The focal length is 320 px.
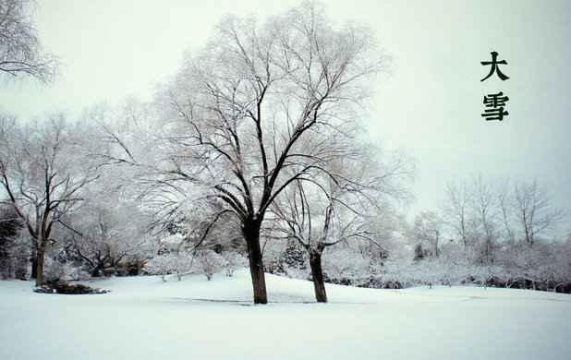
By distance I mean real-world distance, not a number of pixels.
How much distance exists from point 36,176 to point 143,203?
16493 millimetres

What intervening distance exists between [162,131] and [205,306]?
5.59 meters

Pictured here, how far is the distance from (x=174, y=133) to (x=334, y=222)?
262 inches

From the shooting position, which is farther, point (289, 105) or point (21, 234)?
point (21, 234)

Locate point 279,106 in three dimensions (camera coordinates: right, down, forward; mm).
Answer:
(-216, -2642, 11492)

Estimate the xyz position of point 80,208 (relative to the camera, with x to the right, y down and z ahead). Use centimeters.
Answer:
(-1412, 194, 2205)

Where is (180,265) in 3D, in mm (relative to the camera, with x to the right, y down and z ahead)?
(-7137, 5817, 21750)

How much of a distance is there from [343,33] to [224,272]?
17657 mm

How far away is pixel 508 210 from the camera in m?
32.4

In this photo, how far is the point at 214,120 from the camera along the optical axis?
33.1ft

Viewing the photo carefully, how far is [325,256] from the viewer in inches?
814

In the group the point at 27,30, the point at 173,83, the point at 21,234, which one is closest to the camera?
the point at 27,30

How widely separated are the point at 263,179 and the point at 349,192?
3.07 metres

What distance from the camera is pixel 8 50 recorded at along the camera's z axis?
6.23 metres

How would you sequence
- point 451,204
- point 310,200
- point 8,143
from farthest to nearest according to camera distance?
point 451,204 → point 8,143 → point 310,200

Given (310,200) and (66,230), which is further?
(66,230)

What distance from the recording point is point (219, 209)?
1084 centimetres

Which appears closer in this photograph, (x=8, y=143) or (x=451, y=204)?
(x=8, y=143)

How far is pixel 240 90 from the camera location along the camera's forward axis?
33.9 ft

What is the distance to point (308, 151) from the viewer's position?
39.4ft

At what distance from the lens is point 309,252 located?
40.8 ft

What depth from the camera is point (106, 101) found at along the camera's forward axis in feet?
51.7

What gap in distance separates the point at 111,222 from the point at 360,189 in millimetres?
21678
